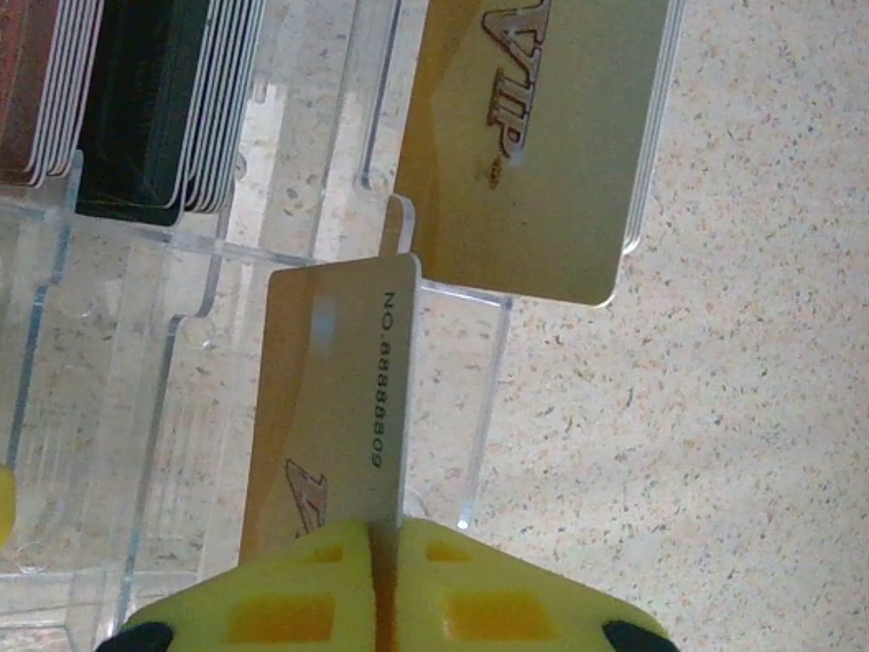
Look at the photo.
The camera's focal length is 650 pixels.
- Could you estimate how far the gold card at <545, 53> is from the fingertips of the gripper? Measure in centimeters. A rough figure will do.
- 8cm
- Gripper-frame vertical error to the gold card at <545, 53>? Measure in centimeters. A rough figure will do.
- Up 6cm
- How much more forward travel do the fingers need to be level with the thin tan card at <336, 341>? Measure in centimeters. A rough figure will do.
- 2cm
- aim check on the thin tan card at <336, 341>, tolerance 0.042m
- Yes
